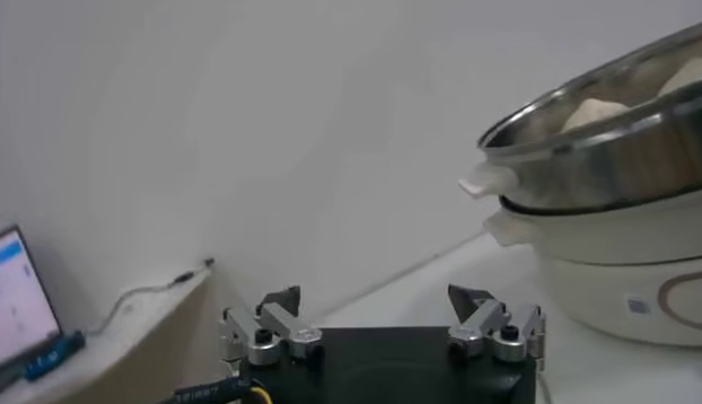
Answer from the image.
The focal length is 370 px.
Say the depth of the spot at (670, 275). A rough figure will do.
28 cm
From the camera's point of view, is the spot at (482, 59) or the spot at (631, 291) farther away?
The spot at (482, 59)
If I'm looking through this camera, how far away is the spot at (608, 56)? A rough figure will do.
69 cm
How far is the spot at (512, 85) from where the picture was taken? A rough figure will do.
70 cm
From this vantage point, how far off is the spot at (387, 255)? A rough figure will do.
76 cm
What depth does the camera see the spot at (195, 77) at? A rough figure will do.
70 cm
